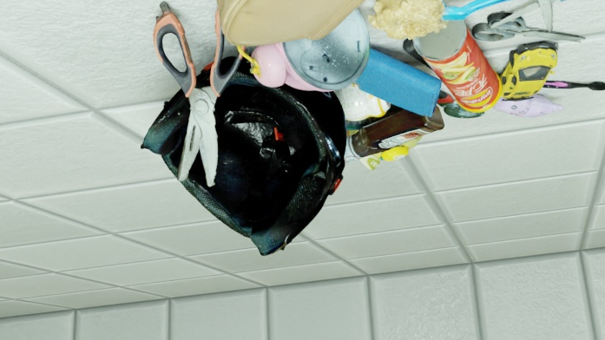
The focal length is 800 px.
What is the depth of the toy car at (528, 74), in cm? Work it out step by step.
Edges: (527, 43), (527, 98)
True span across the line of sight: about 8.0 cm
Apparent span = 98 - 43 = 55 px
Distance from the camera = focal length * true span / apparent span = 800 * 8.0 / 55 = 116.4 cm
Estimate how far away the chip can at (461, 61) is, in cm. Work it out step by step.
Edges: (437, 31), (485, 111)
True span across the line of sight: about 12.5 cm
Apparent span = sqrt((485 - 437)^2 + (111 - 31)^2) = 93 px
Distance from the camera = focal length * true span / apparent span = 800 * 12.5 / 93 = 107.5 cm
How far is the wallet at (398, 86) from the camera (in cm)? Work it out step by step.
Edges: (363, 70), (437, 103)
True span across the line of sight: about 10.9 cm
Apparent span = sqrt((437 - 363)^2 + (103 - 70)^2) = 81 px
Distance from the camera = focal length * true span / apparent span = 800 * 10.9 / 81 = 107.7 cm
